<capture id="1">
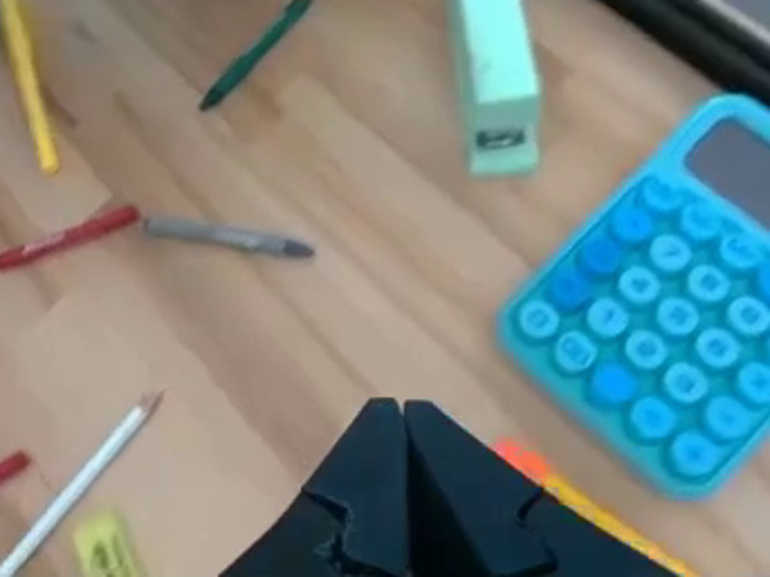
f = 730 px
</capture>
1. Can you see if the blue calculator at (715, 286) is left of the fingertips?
no
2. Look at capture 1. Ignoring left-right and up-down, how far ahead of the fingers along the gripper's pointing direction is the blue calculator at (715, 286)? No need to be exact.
About 187 mm, forward only.
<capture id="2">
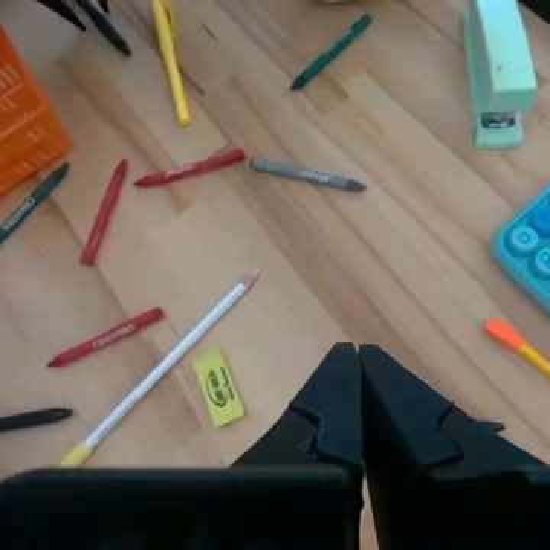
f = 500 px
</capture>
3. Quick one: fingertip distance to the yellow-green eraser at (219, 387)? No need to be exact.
roughly 232 mm
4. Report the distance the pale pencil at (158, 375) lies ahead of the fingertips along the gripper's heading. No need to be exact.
191 mm forward.
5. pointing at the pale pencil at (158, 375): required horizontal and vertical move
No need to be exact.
Correction is 114 mm to the left and 121 mm down.
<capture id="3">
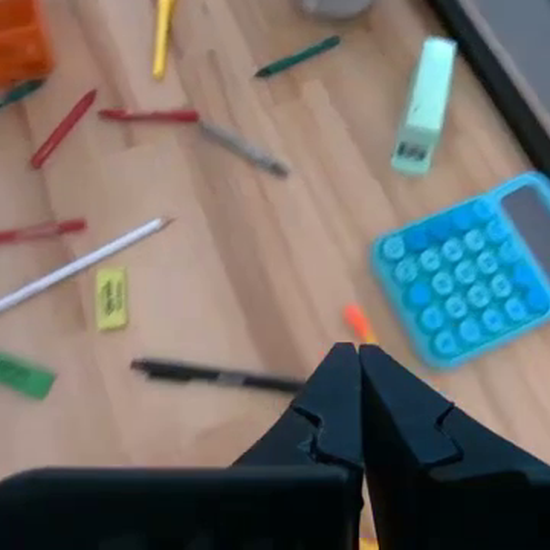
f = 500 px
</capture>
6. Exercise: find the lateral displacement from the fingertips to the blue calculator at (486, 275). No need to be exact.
Roughly 119 mm to the right.
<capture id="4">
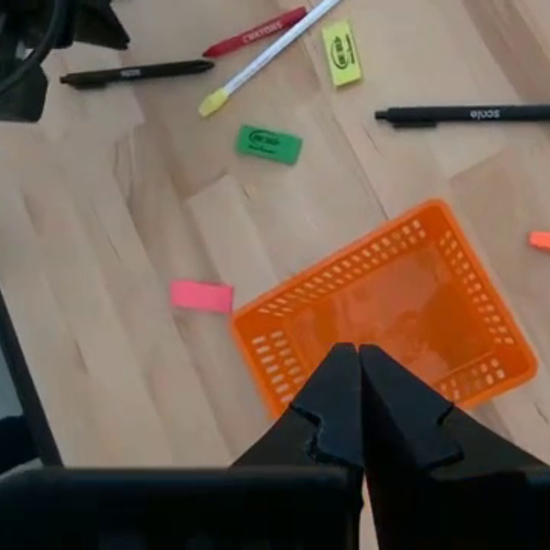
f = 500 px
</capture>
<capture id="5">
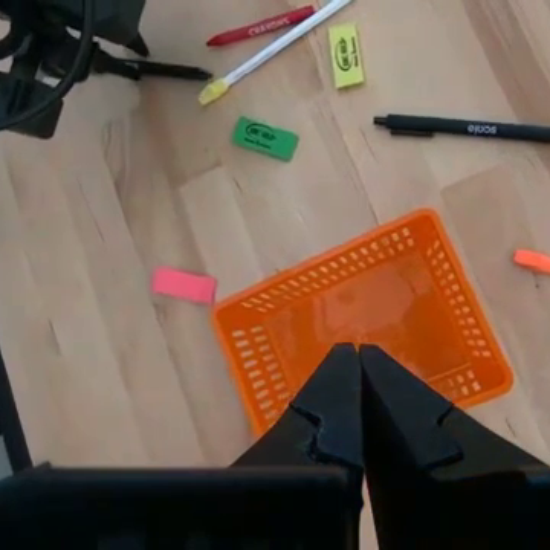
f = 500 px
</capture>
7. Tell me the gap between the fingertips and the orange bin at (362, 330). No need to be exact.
Estimated at 239 mm.
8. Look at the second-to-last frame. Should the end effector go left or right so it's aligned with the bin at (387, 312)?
I'd say right.
